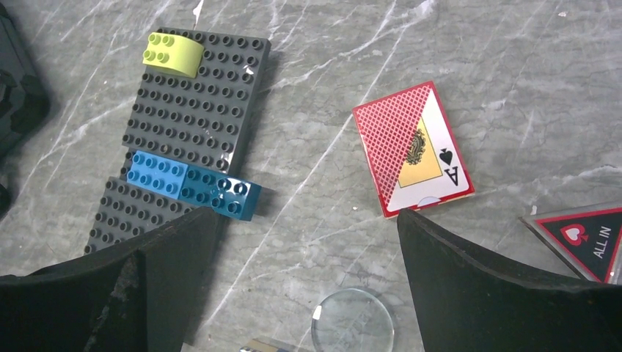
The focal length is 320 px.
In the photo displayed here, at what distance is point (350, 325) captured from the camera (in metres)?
0.244

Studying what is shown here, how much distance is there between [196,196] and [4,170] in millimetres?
305

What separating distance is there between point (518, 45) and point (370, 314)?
239 millimetres

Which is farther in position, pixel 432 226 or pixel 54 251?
pixel 54 251

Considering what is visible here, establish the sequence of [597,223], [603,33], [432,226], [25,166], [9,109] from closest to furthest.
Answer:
1. [432,226]
2. [597,223]
3. [603,33]
4. [9,109]
5. [25,166]

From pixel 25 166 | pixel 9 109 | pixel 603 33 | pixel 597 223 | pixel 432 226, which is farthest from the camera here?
pixel 25 166

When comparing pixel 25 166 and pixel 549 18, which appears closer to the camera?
pixel 549 18

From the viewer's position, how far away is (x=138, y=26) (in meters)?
0.360

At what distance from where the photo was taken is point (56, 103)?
1.237 feet

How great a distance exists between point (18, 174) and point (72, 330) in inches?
17.26

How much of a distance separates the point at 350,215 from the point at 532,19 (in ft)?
0.692

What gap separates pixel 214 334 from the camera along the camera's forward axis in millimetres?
278

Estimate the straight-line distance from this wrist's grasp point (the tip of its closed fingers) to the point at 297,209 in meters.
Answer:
0.127

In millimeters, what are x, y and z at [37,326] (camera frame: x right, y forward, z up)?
(-51, 57, -28)

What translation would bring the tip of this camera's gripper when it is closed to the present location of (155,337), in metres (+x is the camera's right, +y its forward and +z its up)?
(-0.043, -0.053, -0.031)

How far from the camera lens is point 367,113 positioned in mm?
250

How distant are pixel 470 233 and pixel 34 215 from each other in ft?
1.490

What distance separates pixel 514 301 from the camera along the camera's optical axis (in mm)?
62

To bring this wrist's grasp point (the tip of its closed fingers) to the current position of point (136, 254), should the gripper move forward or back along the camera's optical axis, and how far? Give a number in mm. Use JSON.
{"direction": "back", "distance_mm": 62}

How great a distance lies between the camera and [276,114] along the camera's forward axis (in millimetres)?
294

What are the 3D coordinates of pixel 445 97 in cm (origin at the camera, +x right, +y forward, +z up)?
(10.4, 25.6, 6.2)

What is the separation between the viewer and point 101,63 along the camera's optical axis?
36.7 cm

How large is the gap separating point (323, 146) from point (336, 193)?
0.043 meters

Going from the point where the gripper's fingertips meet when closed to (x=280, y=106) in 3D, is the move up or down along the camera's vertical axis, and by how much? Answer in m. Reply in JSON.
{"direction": "up", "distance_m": 0.081}

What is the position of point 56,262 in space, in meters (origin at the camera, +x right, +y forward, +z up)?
(-0.281, 0.340, -0.095)

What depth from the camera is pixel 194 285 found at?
5.01 inches
